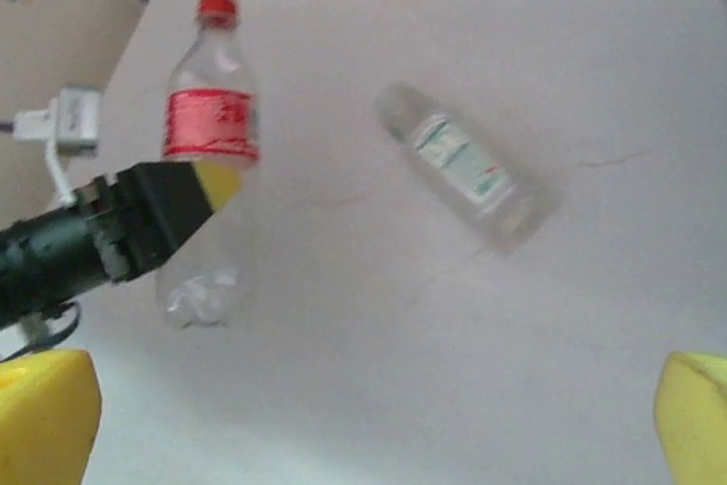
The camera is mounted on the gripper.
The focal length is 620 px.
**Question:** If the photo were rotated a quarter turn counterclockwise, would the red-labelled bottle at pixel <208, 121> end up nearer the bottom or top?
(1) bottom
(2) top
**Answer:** (1)

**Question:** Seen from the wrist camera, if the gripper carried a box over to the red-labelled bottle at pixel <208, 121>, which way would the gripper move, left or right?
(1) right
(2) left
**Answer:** (2)

